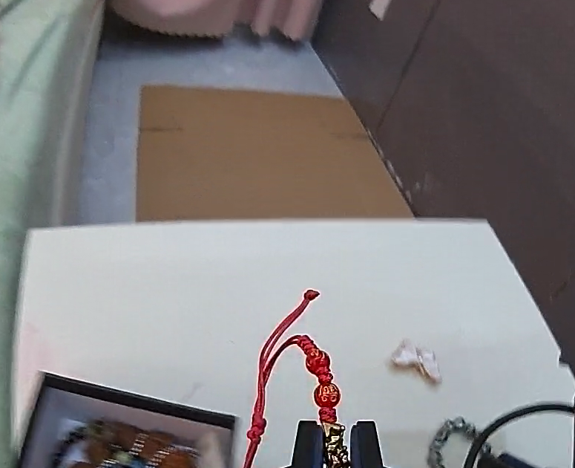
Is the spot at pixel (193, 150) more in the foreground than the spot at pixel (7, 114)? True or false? False.
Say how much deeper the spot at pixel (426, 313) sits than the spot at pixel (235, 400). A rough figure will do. 8 centimeters.
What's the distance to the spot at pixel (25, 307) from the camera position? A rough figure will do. 28 centimeters.
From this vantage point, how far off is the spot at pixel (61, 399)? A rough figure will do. 21 centimeters.
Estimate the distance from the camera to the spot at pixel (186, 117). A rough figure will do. 123 centimeters.
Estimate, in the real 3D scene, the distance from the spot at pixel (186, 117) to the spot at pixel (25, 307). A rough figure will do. 103 centimeters.
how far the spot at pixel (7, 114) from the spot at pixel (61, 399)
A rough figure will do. 36 centimeters.
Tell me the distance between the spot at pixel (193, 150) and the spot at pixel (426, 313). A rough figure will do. 90 centimeters.
